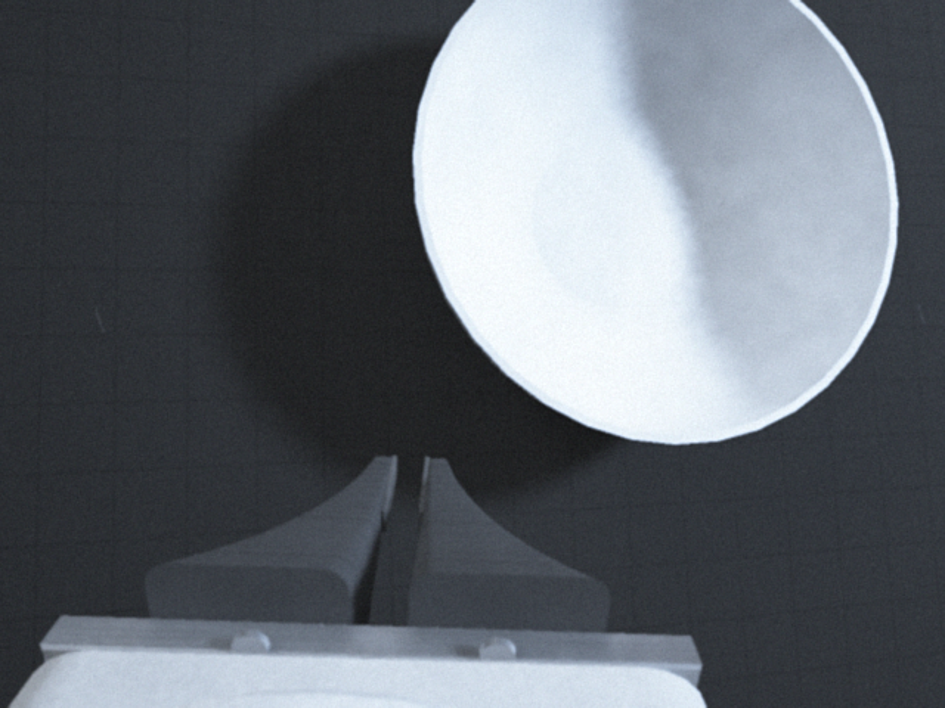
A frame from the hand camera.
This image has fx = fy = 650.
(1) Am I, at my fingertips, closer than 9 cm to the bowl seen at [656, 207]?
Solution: No
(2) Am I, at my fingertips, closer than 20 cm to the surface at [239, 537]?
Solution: Yes
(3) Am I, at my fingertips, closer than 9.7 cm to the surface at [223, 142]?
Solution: No
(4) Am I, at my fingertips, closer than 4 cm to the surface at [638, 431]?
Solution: No
